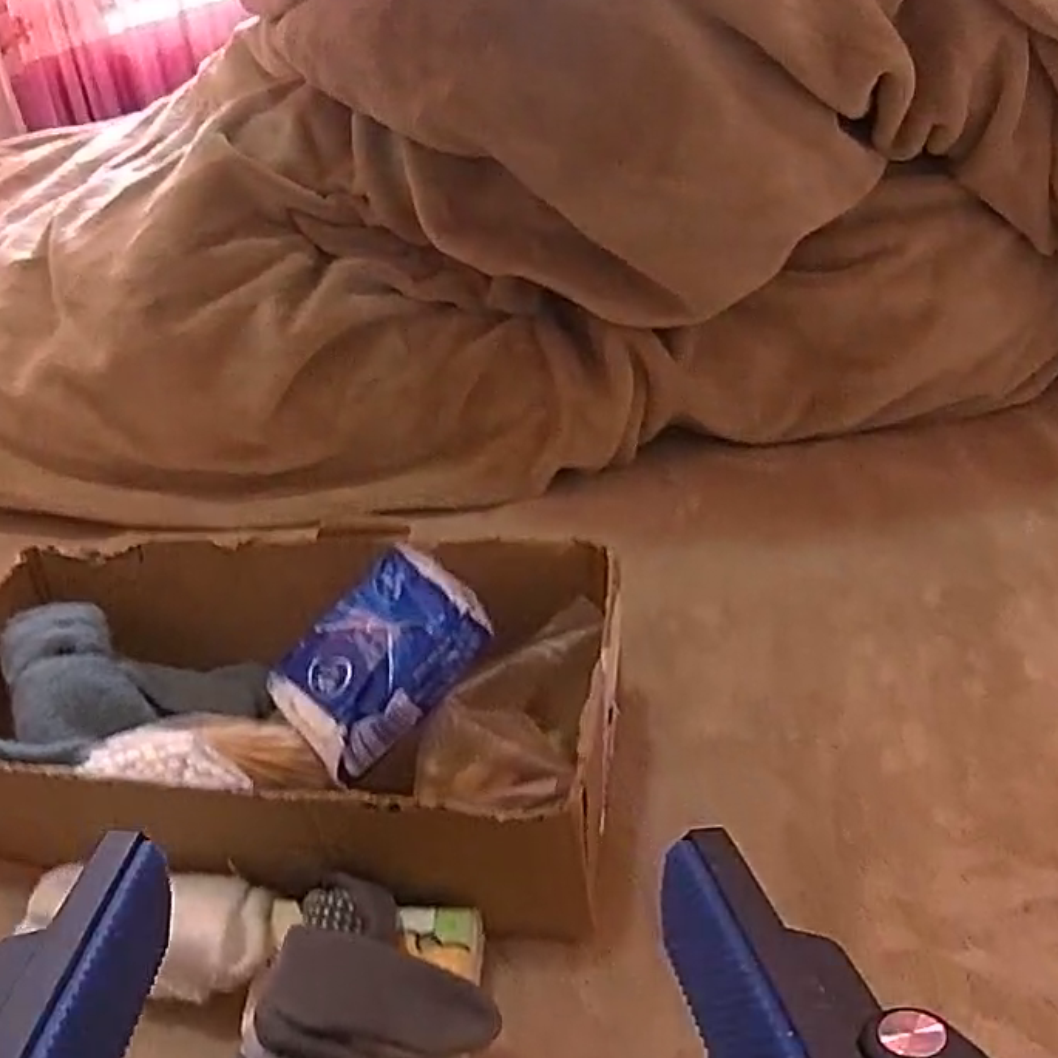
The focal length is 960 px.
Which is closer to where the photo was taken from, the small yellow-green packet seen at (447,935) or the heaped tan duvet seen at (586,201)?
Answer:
small yellow-green packet
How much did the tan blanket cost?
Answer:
Can't tell from the photo.
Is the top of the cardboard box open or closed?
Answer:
The top of the cardboard box is open.
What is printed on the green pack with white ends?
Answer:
That pack is blue, not green.
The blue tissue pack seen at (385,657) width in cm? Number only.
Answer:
7.4
